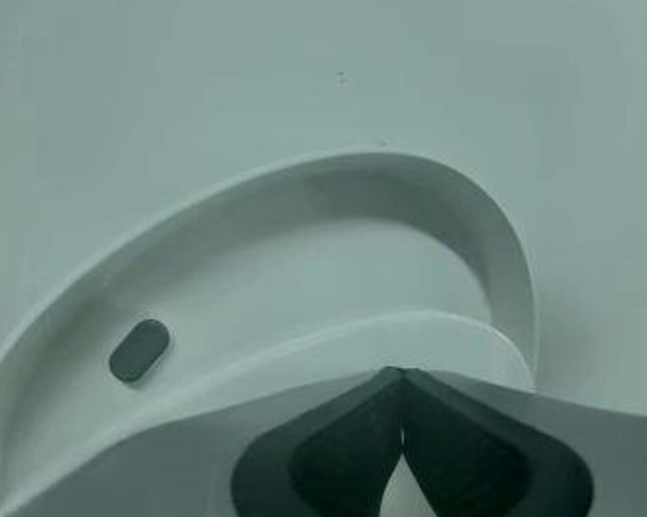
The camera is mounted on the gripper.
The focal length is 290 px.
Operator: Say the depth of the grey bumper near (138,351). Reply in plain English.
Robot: It's about 13.1 cm away.
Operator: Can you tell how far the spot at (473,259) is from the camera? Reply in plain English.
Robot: Its depth is about 18.0 cm.
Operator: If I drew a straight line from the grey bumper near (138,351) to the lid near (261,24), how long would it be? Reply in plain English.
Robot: About 15.7 cm.
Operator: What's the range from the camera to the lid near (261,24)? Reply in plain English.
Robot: The lid near (261,24) sits about 11.3 cm away.
